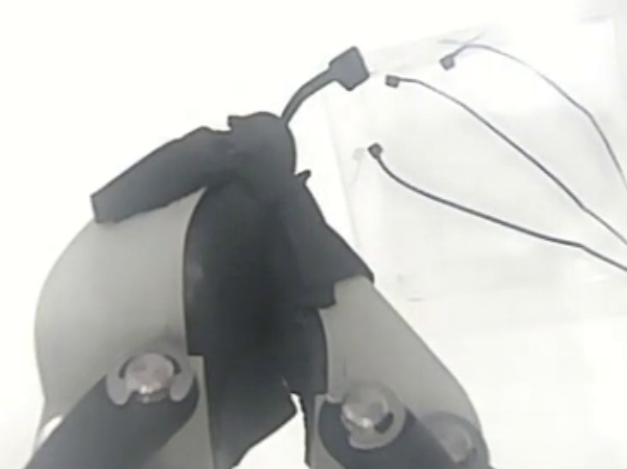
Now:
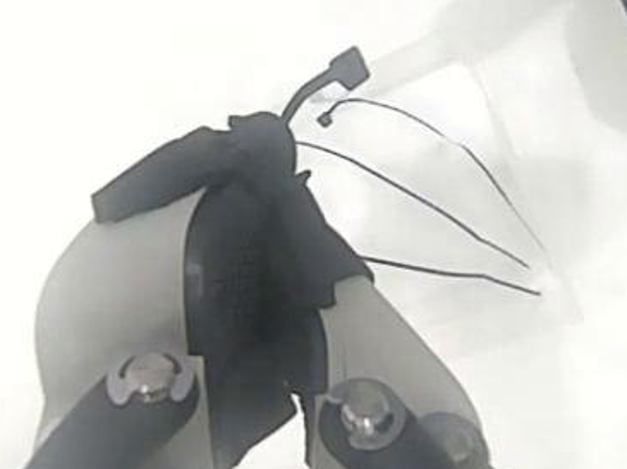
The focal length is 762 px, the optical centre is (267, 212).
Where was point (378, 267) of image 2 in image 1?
[474, 218]
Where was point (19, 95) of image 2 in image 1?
out of view
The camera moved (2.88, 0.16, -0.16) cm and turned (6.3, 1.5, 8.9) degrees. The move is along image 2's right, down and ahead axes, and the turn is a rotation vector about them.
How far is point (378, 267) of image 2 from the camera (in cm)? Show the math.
Same point in image 1: (474, 218)
Lens distortion: small
With the camera's turn undone = (474, 218) rotated by (-6.3, -1.5, -8.9) degrees = (459, 271)
Shift in x = 459 - 378 = 81 px
Pixels from centre = 459 - 267 = 192 px
Depth = (focal length · move right - pixels from centre · move ahead) / shift = (762 · 2.88 - 192 · (-0.16)) / 81 = (2194.56 - (-30.72)) / 81 = 2225.28 / 81 = 27.5 cm
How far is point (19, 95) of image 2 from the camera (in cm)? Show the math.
Same point in image 1: out of view, so can't triangulate
Depth by eye ≈ 31.8 cm
